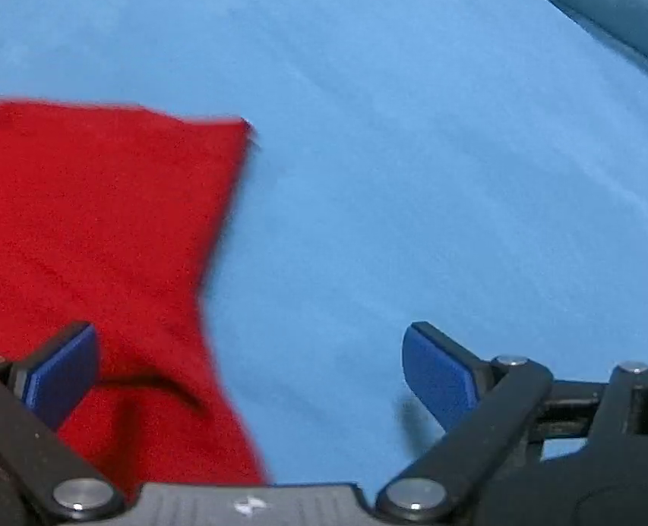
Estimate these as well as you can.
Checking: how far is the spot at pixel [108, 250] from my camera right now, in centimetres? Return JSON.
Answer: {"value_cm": 19.7}
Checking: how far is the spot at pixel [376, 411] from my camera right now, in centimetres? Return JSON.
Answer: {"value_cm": 16.2}
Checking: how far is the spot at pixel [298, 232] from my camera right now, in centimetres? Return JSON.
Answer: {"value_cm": 21.9}
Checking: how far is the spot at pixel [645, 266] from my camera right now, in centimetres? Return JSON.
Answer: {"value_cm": 20.5}
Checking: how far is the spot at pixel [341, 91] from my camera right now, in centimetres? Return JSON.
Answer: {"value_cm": 30.5}
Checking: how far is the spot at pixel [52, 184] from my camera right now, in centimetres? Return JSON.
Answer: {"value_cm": 22.6}
